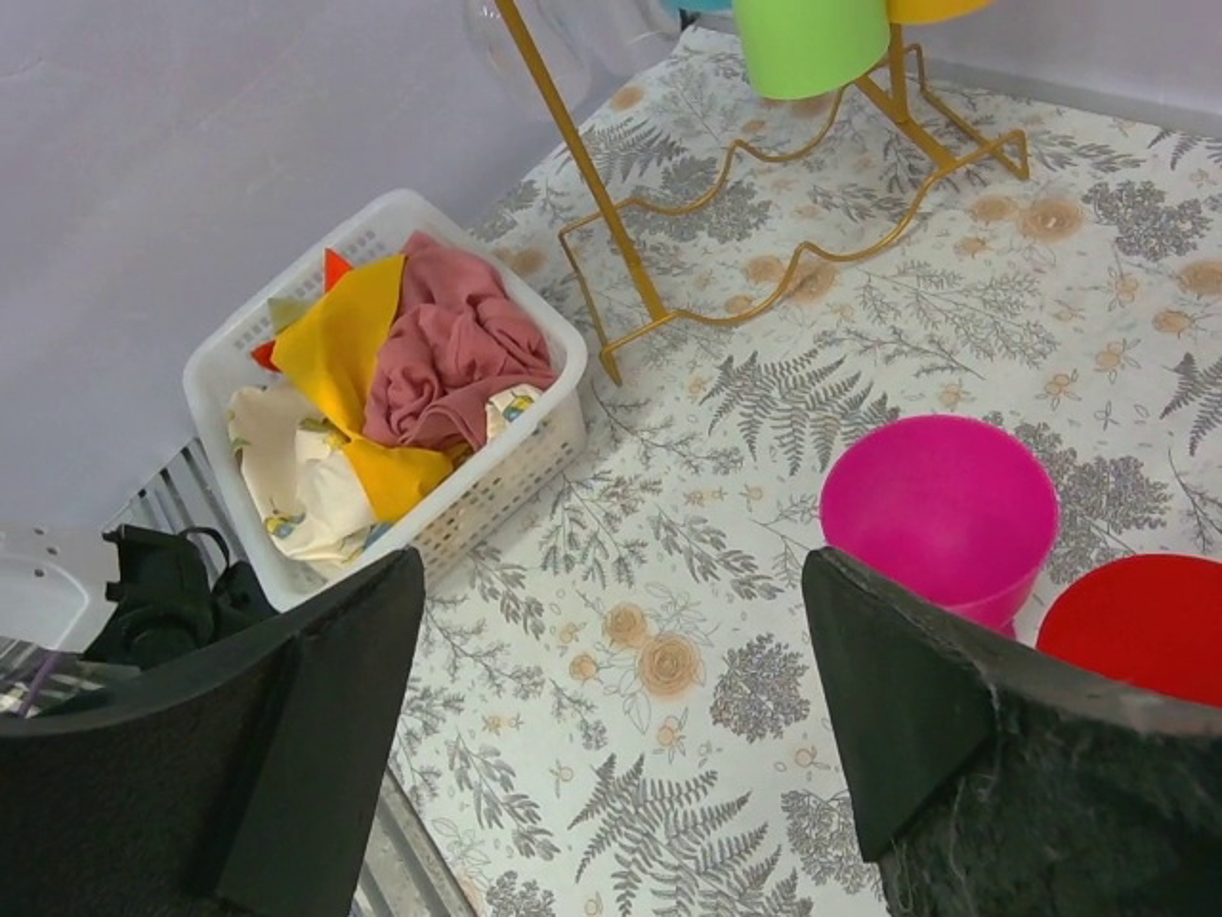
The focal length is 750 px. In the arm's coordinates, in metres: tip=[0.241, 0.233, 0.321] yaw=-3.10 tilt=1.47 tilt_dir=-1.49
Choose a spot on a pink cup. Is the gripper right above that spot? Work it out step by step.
Pink cup: at (940, 501)
Going straight down, the gripper lands at: (839, 810)
Gap right in the image ≈ 0.079 m
Gap up in the image ≈ 0.112 m
Image right, in the arm's axes = (cos(yaw), sin(yaw)) = (cos(-3.10), sin(-3.10)) = (-0.999, -0.042)
Image up, in the arm's axes = (-sin(yaw), cos(yaw)) = (0.042, -0.999)
Move = gap right × image right + gap up × image up = 0.079 × (-0.999, -0.042) + 0.112 × (0.042, -0.999) = (-0.074, -0.115) m
Target = tip + move = (0.241, 0.233) + (-0.074, -0.115) = (0.167, 0.118) m
Length of the move = √((-0.074)² + (-0.115)²) = 0.137 m
Lined up (within 0.02 m)? 0.137 ≥ 0.02, so no
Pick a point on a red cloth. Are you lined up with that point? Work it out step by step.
Red cloth: at (461, 344)
Going straight down, the gripper lands at: (839, 810)
Gap right in the image ≈ -0.196 m
Gap up in the image ≈ 0.294 m
Image right, in the arm's axes = (cos(yaw), sin(yaw)) = (cos(-3.10), sin(-3.10)) = (-0.999, -0.042)
Image up, in the arm's axes = (-sin(yaw), cos(yaw)) = (0.042, -0.999)
Move = gap right × image right + gap up × image up = -0.196 × (-0.999, -0.042) + 0.294 × (0.042, -0.999) = (0.208, -0.285) m
Target = tip + move = (0.241, 0.233) + (0.208, -0.285) = (0.449, -0.052) m
Length of the move = √(0.208² + (-0.285)²) = 0.353 m
Lined up (within 0.02 m)? 0.353 ≥ 0.02, so no
